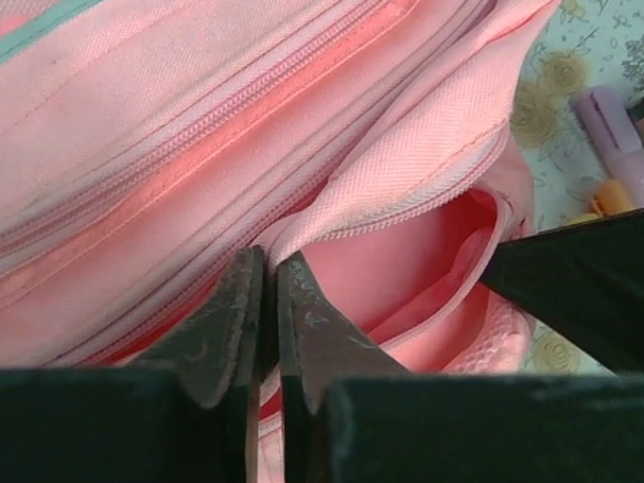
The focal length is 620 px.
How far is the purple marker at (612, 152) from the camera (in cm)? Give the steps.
True size ≈ 2.6 cm
Endpoints: (598, 160), (640, 139)
Apparent size = √((640 − 598)² + (160 − 139)²) = 47 px
Depth = focal length × true size / apparent size = 620 × 2.6 / 47 = 34.3 cm
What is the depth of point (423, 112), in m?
0.155
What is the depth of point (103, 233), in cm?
15.9
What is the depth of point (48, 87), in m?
0.162
